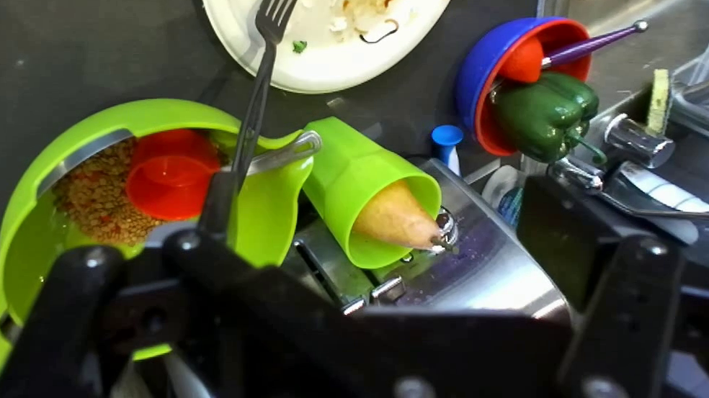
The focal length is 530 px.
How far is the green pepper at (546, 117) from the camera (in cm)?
49.4
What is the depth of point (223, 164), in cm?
35.4
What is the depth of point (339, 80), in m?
0.418
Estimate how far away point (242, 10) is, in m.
0.357
